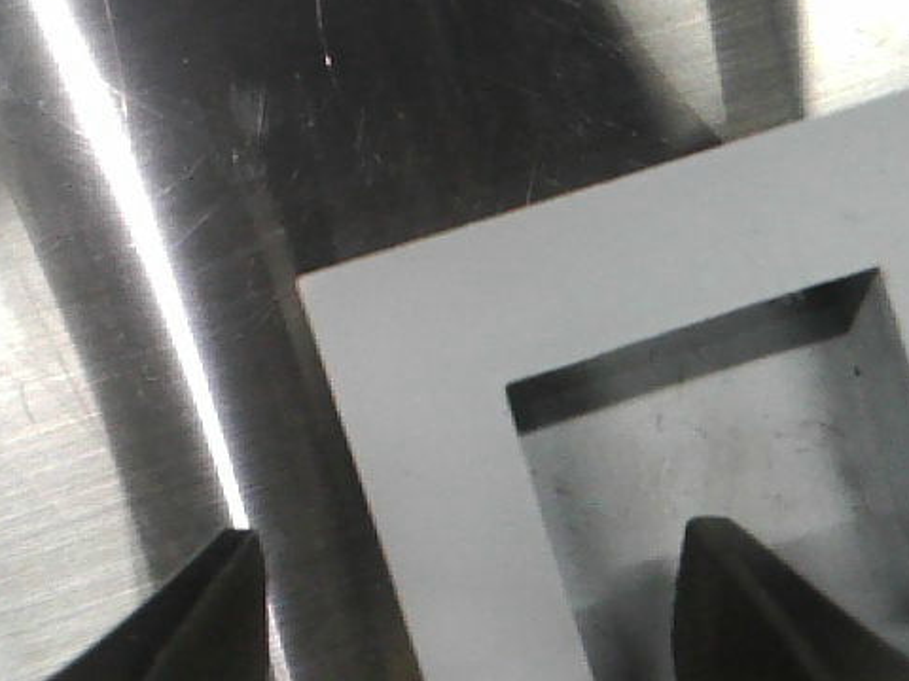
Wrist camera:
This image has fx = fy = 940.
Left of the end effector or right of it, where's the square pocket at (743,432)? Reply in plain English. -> To bring the tool in line with the square pocket at (743,432), nudge it right.
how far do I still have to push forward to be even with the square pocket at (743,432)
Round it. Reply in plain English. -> For the fingertips to be even with the square pocket at (743,432), the arm must advance 0.02 metres.
